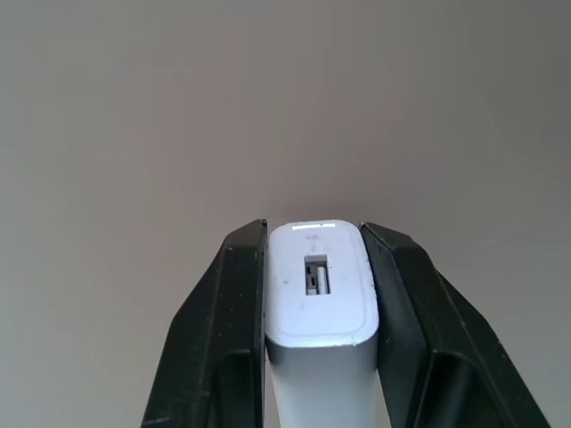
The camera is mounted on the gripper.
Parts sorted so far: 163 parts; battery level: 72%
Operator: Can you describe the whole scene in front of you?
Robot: Two black gripper fingers are on either side of a white object with rounded corners and a small rectangular opening in its end. Behind them is a plain greyish surface with nothing else on it.
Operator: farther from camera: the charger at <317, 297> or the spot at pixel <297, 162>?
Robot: the spot at pixel <297, 162>
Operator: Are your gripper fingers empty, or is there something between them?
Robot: Something is between them
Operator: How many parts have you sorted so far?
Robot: I have sorted 163 parts so far.
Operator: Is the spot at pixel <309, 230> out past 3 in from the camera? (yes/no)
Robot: yes
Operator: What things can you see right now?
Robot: I can see a white object with a rounded end and a small rectangular slot, two black gripper fingers, and a plain greyish surface.
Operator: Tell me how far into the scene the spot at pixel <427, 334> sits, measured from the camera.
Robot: approx. 2.6 in
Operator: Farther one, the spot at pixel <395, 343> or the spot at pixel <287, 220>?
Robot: the spot at pixel <287, 220>
